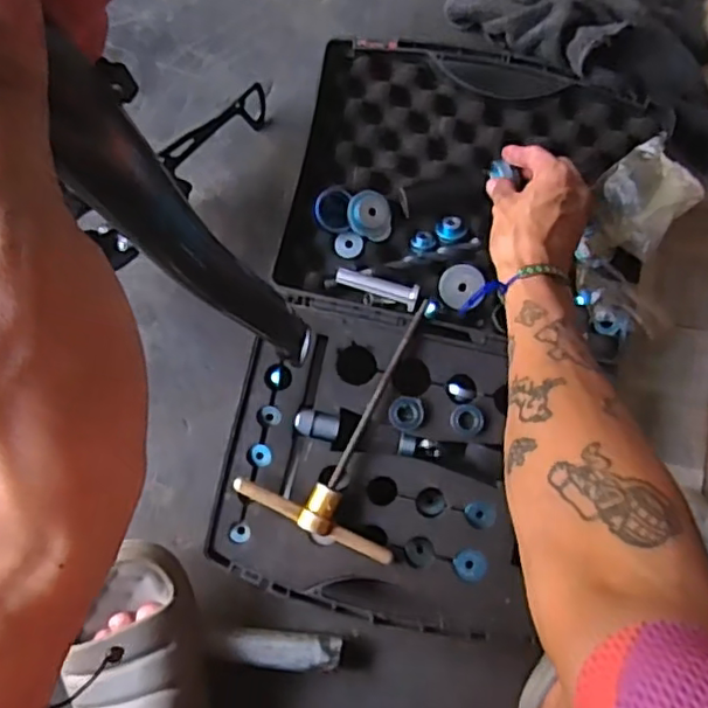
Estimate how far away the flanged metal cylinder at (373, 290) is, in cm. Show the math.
Edges: (337, 269), (417, 300)
Actual size ≈ 8.1 cm
Size in pixels = √((417 - 337)² + (300 - 269)²) = 86 px
Focal length ≈ 690 px
Distance = focal length × actual size / size in pixels = 690 × 8.1 / 86 = 65.0 cm
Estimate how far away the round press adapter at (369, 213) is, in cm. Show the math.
Edges: (371, 190), (372, 242)
Actual size ≈ 4.9 cm
Size in pixels = √((372 - 371)² + (242 - 190)²) = 52 px
Distance = focal length × actual size / size in pixels = 690 × 4.9 / 52 = 65.0 cm
